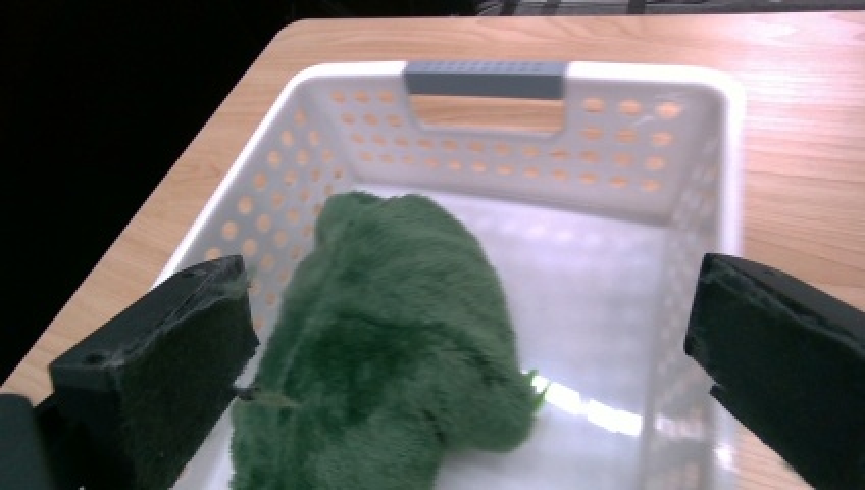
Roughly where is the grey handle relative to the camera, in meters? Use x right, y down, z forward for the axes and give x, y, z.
0.019, -0.077, 0.206
